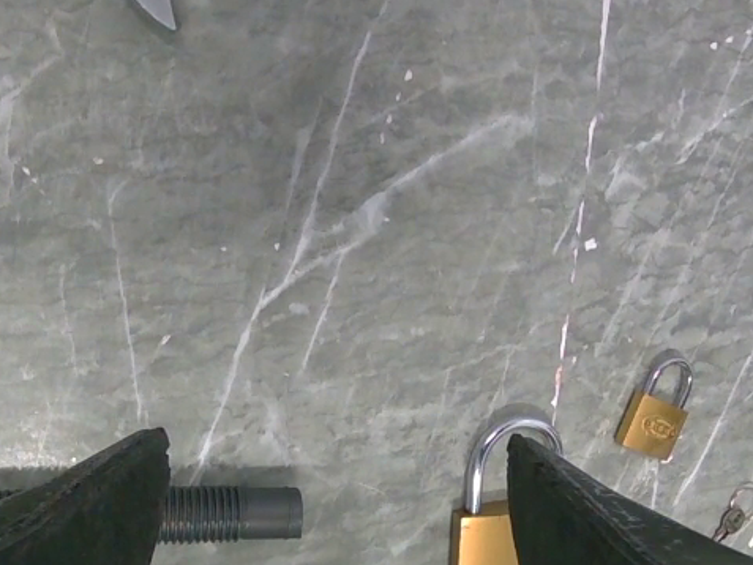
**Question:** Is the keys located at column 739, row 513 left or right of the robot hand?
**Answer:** right

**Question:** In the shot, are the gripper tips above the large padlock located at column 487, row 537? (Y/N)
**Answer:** Y

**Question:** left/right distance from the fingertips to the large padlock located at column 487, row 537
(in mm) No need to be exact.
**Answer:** right by 70mm

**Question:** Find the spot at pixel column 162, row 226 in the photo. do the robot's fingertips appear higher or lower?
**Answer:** lower

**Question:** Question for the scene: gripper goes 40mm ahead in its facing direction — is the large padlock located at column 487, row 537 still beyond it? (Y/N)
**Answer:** Y

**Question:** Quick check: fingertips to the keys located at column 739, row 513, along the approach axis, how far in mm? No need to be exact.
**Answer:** approx. 122mm

